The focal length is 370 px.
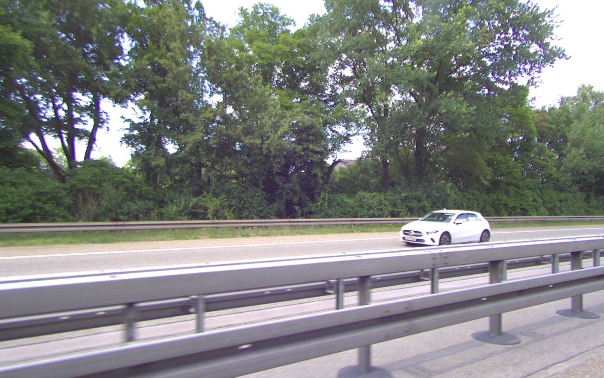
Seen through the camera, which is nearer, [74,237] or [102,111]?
[74,237]

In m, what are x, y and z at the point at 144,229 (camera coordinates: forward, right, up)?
(15.72, -6.84, -1.67)

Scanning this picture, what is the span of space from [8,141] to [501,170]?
3480cm

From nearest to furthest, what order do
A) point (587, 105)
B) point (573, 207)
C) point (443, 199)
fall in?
point (443, 199) → point (573, 207) → point (587, 105)

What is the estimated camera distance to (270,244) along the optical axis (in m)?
13.7

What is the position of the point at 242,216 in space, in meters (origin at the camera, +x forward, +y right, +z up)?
(21.25, -3.44, -1.50)

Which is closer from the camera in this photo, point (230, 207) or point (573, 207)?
point (230, 207)

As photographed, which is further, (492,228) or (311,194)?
(311,194)

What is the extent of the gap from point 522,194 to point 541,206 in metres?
3.33

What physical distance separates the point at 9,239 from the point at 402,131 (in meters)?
21.1

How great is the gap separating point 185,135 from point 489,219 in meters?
15.1

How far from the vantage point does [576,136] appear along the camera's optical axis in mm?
37876

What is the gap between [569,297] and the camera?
17.8 ft

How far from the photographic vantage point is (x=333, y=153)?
29240 millimetres

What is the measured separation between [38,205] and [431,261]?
16848 millimetres

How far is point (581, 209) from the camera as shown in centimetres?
3945

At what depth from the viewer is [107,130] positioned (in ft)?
63.2

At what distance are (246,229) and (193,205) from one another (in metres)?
3.88

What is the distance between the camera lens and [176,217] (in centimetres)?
1829

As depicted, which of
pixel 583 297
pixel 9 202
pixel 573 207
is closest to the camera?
pixel 583 297

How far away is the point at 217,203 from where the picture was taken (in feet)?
63.8

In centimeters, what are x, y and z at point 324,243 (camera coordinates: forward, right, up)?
(1431, 87, -202)

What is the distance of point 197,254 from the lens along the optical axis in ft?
36.3
